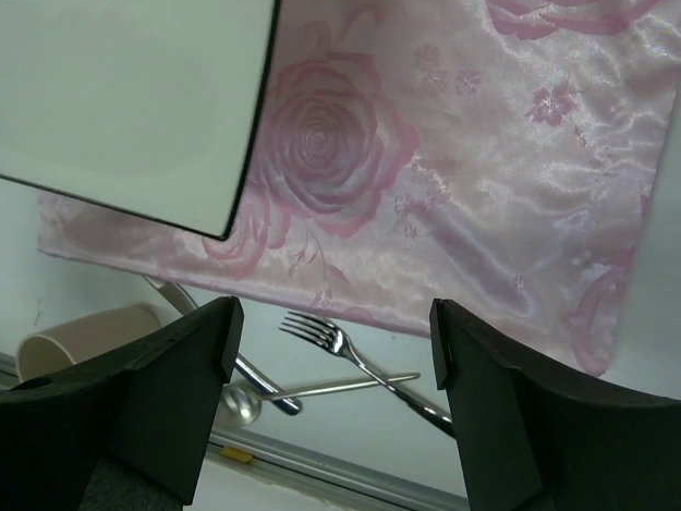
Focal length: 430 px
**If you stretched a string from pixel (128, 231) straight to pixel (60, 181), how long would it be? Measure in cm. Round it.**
18 cm.

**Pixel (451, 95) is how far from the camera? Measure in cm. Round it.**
29 cm.

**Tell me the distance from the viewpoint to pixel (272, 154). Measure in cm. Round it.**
35 cm.

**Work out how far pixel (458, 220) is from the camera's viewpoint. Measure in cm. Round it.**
31 cm.

